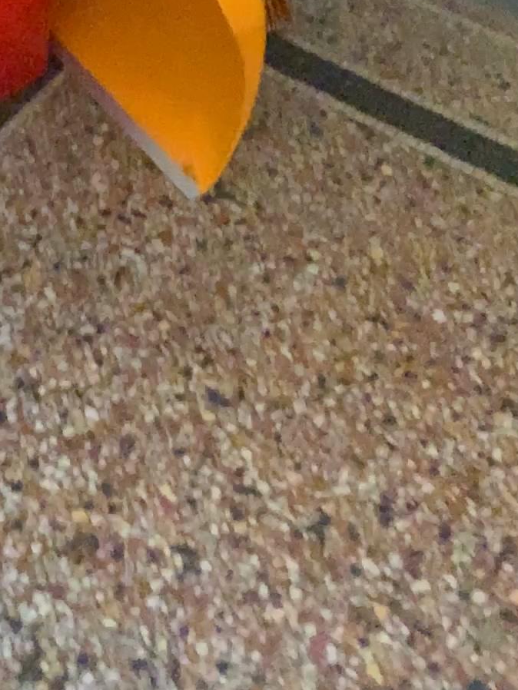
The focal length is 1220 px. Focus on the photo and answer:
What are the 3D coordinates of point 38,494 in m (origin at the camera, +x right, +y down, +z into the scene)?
(-0.24, 0.16, 1.34)

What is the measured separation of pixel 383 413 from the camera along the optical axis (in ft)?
4.66

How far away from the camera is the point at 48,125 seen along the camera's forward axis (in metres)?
1.61

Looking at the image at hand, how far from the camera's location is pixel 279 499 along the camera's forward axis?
1.36m

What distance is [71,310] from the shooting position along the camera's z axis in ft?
4.80

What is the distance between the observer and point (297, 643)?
129 cm

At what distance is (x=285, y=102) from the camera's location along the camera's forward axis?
5.44 ft

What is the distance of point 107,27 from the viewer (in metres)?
1.63

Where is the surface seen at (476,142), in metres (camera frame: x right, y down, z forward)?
(0.29, -0.27, 1.63)

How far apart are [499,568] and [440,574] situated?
61 mm

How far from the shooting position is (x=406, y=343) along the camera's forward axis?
1.47 metres

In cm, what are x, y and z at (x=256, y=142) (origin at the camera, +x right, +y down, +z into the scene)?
(0, -27, 162)

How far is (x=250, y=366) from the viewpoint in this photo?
1440 millimetres
